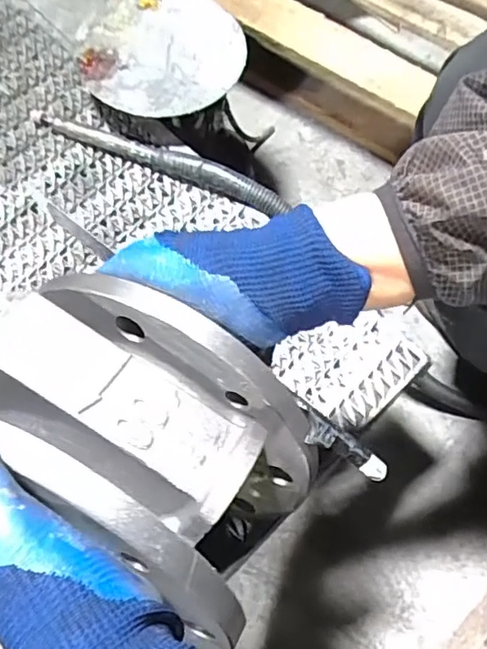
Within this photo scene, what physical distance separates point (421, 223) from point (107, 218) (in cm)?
37.7

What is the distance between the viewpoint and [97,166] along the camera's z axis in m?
0.592

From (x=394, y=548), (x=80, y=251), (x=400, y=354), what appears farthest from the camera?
(x=394, y=548)

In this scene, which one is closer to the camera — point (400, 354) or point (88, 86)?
point (400, 354)

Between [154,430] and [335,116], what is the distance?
698 mm

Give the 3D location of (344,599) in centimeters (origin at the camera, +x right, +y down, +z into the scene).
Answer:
(11.2, 30.2, 61.0)

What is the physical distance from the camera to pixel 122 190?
22.87 inches

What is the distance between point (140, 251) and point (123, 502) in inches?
5.22

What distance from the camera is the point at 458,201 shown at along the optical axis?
0.253 m

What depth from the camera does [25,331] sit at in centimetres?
27.6

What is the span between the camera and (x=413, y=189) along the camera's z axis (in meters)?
0.271

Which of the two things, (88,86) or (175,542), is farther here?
(88,86)

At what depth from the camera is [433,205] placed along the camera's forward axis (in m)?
0.265

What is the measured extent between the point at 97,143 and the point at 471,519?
579 millimetres

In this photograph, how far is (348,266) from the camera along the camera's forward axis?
0.919 feet

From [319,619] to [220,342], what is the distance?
0.449 meters

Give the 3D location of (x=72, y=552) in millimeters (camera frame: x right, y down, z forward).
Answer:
(-61, 82, 205)

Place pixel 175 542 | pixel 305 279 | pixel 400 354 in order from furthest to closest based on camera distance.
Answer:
pixel 400 354
pixel 305 279
pixel 175 542

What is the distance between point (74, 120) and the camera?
61.4 cm

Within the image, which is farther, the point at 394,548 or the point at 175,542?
the point at 394,548

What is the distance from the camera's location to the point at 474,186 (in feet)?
0.827

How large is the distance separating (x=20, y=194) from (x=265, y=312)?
0.385 meters

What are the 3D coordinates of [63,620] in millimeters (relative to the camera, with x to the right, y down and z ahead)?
(-60, 100, 191)
